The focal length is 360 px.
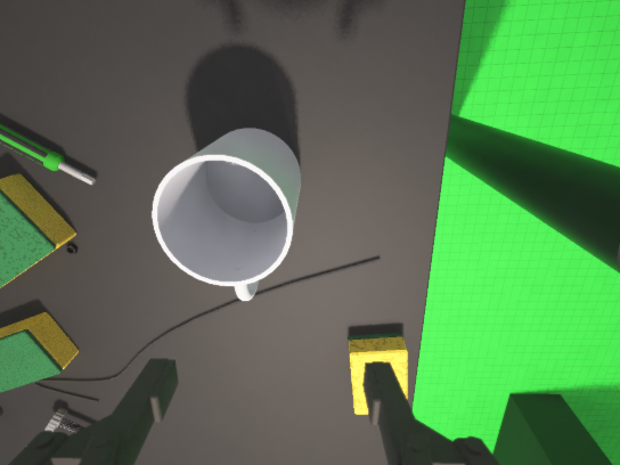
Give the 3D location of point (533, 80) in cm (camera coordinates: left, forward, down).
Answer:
(-56.5, 94.6, -38.3)

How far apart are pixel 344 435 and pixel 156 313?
28.5 cm

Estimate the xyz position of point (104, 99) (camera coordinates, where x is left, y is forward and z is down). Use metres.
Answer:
(0.175, 0.307, -0.113)

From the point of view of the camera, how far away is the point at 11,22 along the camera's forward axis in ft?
0.937

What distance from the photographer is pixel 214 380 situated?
1.417 feet

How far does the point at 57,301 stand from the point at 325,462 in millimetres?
395

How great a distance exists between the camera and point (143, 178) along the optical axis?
0.334m

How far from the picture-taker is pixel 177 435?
0.474 meters

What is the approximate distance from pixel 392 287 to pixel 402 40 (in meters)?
0.223

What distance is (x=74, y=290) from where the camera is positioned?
15.16 inches

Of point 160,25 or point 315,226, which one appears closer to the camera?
point 160,25

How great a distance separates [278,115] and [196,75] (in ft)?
0.240

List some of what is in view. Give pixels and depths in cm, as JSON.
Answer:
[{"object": "bolt", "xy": [62, 422], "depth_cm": 44.7}, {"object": "sponge", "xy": [375, 351], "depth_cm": 37.2}, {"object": "nut", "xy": [70, 251], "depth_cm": 36.3}, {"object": "mug", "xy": [230, 210], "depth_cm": 34.0}, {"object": "screwdriver", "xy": [31, 148], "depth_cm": 30.9}]

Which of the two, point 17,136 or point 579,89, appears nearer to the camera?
point 17,136

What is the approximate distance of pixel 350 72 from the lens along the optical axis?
0.295m

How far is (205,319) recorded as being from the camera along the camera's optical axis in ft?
1.300

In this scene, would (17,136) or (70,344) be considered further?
(70,344)

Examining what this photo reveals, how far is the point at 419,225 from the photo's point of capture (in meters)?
0.345
